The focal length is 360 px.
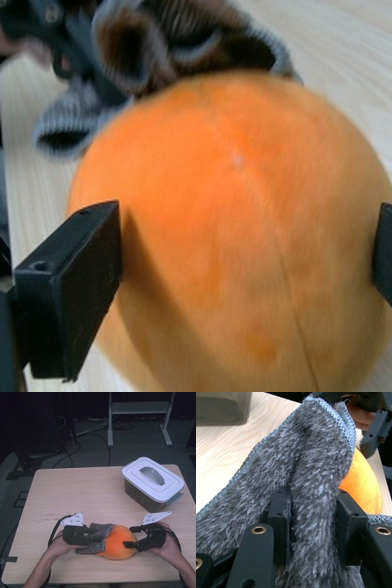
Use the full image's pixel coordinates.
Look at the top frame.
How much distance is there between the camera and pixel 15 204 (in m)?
0.276

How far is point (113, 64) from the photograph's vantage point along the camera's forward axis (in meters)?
0.131

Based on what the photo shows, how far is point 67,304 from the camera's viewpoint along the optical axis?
6.6 centimetres

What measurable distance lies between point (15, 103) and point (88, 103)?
277 millimetres

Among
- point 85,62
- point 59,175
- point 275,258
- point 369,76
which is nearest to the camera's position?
point 275,258

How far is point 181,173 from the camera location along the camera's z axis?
0.102 m

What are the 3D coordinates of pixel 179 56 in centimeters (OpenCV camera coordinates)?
(-0.6, -5.3, 13.4)

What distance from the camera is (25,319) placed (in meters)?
0.064

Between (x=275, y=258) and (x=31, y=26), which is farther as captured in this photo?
(x=31, y=26)

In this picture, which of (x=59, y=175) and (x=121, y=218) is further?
(x=59, y=175)

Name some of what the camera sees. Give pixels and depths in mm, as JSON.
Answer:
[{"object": "orange plush ball", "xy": [234, 227], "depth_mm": 86}, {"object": "fuzzy grey cloth", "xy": [177, 41], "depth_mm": 133}]

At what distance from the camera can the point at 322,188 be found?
8.9 cm

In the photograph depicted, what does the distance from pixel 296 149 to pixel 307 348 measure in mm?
50

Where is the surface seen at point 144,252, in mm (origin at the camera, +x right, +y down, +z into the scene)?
(-13, 14, 92)

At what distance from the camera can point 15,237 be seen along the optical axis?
0.834 ft

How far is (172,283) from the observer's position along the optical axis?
87 mm

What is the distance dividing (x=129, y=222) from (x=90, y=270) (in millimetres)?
22

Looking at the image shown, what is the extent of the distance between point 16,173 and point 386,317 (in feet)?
0.958
